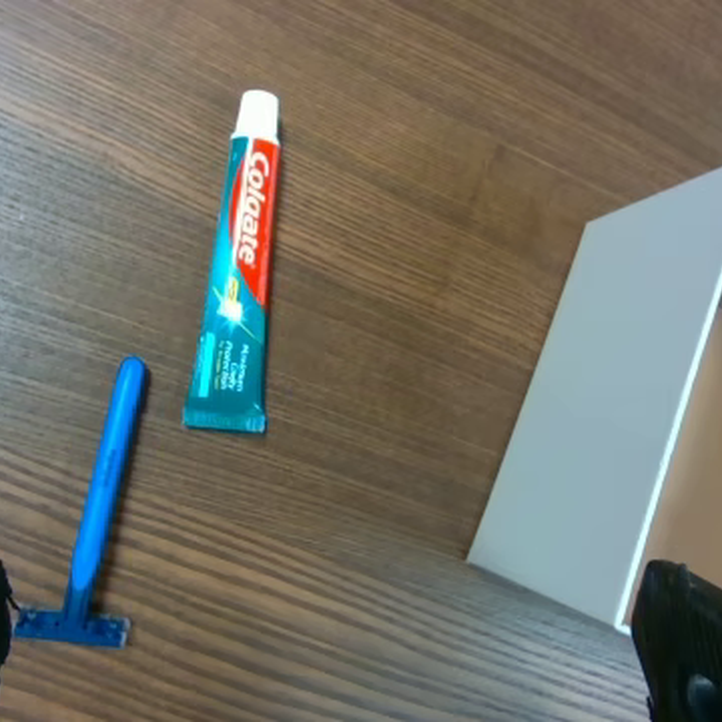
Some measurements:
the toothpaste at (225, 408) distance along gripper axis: 16.4 centimetres
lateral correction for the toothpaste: left
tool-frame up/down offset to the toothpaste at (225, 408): down: 6.4 centimetres
